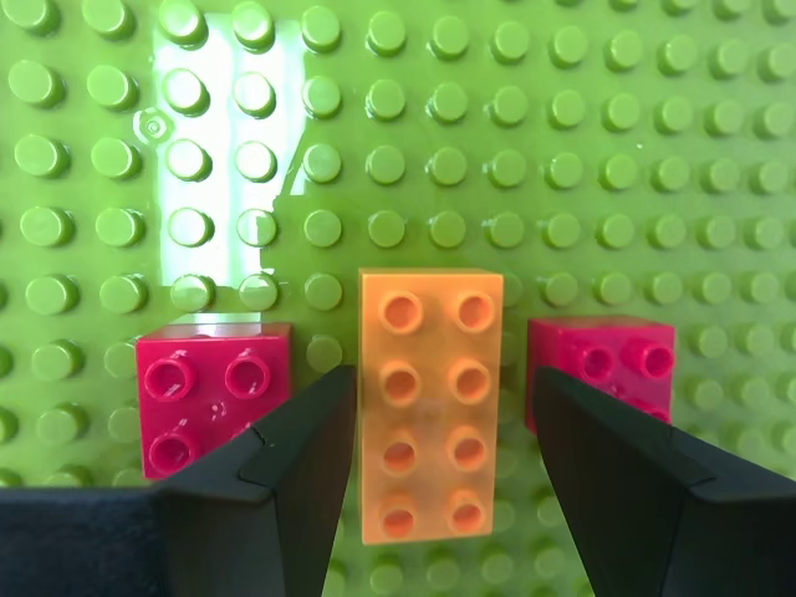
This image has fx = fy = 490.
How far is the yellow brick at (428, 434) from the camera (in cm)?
11.7
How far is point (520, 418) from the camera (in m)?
0.140
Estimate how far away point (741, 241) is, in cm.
14.4
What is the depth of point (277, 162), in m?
0.123
